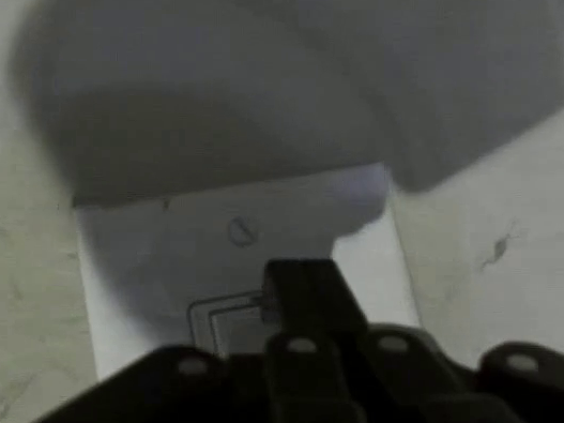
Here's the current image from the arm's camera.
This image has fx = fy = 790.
> What's the camera depth reading for the surface at x=201, y=47, in inches? A rough figure will do. Return JSON.
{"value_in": 8}
> The surface at x=189, y=152 — depth, in inches? A rough figure will do. Return JSON.
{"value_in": 8}
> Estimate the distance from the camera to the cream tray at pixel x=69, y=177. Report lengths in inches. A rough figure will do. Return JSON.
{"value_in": null}
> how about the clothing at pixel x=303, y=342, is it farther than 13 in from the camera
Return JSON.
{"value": null}
